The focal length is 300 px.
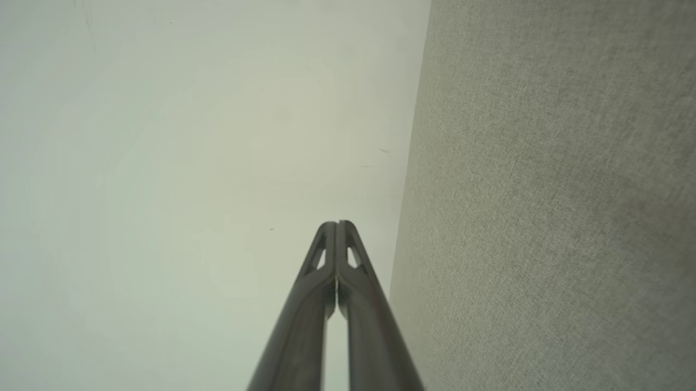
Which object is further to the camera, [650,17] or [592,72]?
[592,72]

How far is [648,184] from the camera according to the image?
0.121 m

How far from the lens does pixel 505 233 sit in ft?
0.668

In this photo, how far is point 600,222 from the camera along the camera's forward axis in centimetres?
13.9

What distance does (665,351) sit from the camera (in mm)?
109

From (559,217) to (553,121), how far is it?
54 mm

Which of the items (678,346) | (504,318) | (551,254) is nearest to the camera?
(678,346)

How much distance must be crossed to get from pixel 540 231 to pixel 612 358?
0.072 m

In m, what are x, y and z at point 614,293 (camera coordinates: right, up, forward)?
(0.123, -0.045, 0.131)

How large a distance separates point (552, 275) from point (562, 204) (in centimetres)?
4.1

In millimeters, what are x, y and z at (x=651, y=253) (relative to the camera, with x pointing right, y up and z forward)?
(125, -24, 117)

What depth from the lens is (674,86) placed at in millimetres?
113

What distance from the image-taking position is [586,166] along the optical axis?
14.8 cm

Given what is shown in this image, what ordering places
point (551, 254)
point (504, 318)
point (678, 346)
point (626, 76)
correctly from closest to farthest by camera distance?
point (678, 346), point (626, 76), point (551, 254), point (504, 318)

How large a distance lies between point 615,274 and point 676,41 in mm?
97

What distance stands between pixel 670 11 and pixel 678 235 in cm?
8.7

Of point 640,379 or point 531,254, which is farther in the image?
point 531,254

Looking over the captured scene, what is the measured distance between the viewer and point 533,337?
0.175 m

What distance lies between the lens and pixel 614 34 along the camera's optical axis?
0.451 feet

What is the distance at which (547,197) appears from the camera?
17.1 cm

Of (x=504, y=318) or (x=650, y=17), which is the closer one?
(x=650, y=17)

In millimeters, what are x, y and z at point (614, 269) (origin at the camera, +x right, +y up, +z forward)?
(122, -33, 131)
